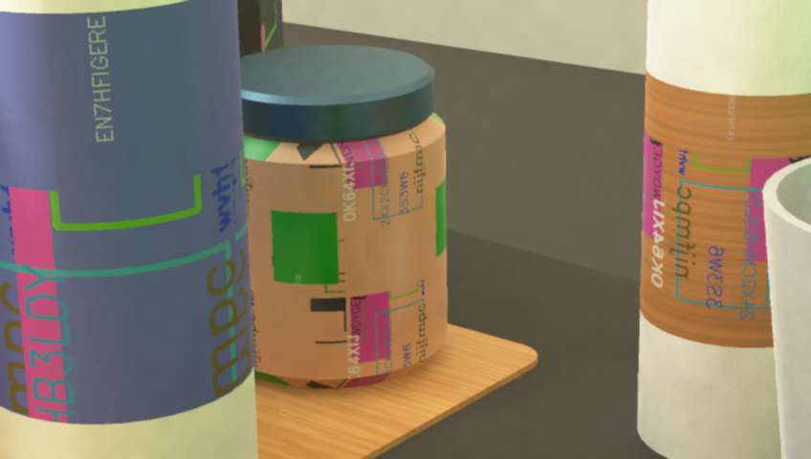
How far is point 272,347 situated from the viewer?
604 millimetres

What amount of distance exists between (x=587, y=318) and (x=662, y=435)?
0.111 m

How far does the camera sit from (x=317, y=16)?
419.6cm

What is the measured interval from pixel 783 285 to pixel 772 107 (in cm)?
9.8

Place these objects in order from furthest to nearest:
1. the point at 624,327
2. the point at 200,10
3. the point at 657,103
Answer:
the point at 624,327, the point at 657,103, the point at 200,10

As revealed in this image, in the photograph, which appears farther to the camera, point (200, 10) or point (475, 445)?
point (475, 445)

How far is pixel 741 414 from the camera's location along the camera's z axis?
0.547 meters

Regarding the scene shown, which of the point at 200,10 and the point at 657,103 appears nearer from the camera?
the point at 200,10

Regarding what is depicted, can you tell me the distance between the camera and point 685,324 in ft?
1.790

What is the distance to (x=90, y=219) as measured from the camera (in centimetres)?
47.5

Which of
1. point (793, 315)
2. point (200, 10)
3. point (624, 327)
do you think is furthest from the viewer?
point (624, 327)

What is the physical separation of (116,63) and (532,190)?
2.610 m

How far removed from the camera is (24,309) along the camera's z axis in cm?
48.7

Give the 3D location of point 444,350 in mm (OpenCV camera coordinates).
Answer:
(13, 41, 639)

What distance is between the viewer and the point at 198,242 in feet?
1.605

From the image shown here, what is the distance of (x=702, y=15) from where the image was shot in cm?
51.4

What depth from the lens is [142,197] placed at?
0.476 metres

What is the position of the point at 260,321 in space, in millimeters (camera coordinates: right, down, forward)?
(-47, 30, 603)

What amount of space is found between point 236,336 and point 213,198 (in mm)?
42

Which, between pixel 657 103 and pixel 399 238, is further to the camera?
pixel 399 238

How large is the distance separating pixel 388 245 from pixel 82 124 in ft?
0.495

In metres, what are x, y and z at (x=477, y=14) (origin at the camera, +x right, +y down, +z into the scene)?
(0.152, -0.451, 3.945)

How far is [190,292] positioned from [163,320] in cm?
1.0
